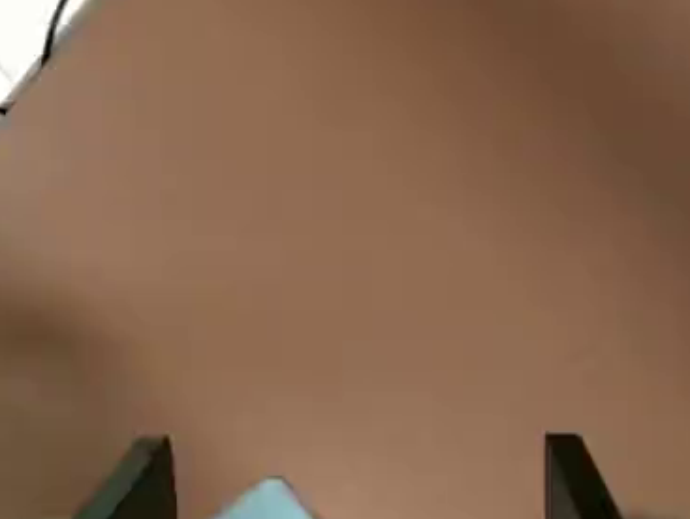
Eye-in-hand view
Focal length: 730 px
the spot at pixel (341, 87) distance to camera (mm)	472
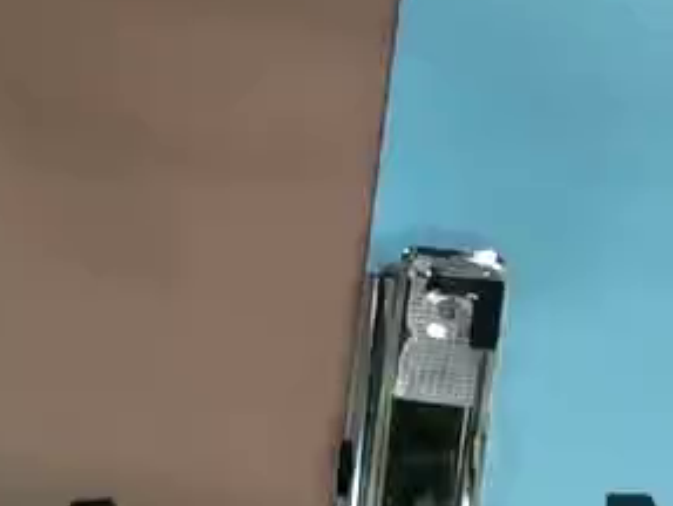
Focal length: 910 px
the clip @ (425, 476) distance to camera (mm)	194
